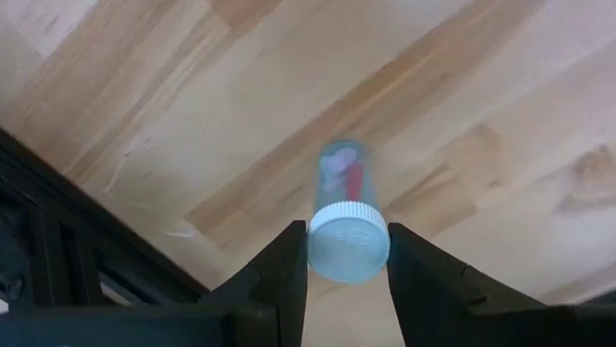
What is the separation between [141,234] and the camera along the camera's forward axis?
183 millimetres

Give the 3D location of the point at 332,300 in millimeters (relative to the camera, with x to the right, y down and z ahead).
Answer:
(15, 78, 204)

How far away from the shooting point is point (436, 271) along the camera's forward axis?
7.1 cm

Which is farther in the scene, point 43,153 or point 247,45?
point 43,153

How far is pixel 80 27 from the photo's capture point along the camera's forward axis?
0.434ft

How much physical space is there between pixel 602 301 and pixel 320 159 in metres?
0.189

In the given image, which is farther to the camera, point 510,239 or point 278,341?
point 510,239

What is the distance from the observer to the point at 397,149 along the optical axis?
0.153 m

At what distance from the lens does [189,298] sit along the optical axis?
190mm

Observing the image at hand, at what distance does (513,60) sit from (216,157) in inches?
5.25

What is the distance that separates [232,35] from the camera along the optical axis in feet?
0.432

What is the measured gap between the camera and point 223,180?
0.164m

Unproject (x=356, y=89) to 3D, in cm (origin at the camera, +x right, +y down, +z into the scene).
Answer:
(2.0, -3.5, 14.0)

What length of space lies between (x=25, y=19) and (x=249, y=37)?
0.086 m

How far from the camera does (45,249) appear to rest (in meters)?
0.143

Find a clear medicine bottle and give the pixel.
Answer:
(346, 221)

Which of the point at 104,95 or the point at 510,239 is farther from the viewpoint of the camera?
the point at 510,239

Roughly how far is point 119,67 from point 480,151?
0.525 ft
